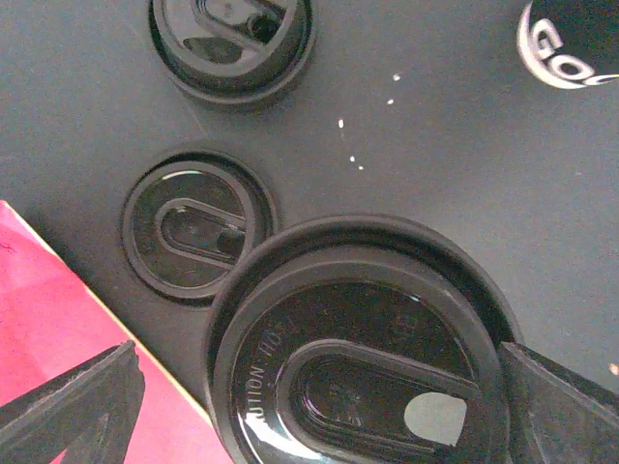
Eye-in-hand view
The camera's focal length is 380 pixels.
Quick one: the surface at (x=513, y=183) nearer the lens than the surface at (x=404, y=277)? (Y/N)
N

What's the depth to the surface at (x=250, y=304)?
Close to 0.093 metres.

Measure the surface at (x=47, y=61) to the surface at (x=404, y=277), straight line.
Close to 0.233 metres.

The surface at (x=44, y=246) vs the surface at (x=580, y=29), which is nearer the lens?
The surface at (x=580, y=29) is closer.

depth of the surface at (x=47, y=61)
0.209 metres.

